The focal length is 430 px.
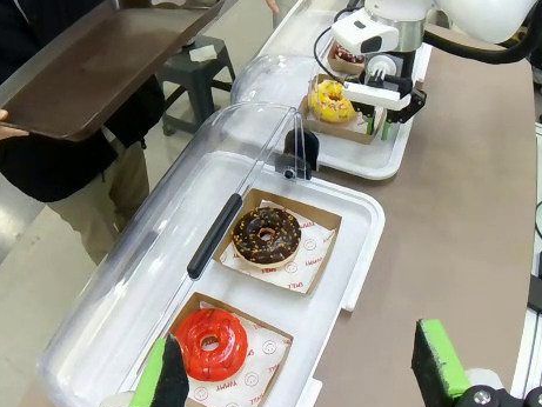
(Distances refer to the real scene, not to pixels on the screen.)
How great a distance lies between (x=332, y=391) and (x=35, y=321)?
1.41m

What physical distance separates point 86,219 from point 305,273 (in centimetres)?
57.1

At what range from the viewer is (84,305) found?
1.720 ft

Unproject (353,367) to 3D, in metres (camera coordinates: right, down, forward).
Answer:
(0.106, 0.208, 0.510)

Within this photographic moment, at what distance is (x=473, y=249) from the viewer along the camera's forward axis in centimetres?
63.1

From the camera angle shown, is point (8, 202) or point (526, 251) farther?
point (8, 202)

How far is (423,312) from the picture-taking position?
564 millimetres

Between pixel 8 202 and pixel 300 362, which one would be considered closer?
pixel 300 362

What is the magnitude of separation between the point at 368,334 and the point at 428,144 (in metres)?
0.41

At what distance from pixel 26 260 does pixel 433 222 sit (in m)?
1.64

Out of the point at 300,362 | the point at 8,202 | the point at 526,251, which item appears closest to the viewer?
the point at 300,362

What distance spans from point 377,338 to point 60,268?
146.9 cm

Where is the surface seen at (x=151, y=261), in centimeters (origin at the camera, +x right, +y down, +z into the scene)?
(-16.8, 8.1, 58.0)

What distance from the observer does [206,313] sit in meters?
0.52

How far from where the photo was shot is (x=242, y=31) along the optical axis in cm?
257.5

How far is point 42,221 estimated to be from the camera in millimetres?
1737

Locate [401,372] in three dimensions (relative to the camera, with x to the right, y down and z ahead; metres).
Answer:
(0.171, 0.218, 0.509)

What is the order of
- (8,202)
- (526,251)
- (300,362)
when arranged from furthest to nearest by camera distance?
(8,202), (526,251), (300,362)

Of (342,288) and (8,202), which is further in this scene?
(8,202)

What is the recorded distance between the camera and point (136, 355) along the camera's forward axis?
496 millimetres

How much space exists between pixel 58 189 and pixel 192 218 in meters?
0.30

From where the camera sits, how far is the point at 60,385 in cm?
45.7

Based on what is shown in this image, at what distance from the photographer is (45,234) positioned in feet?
5.58
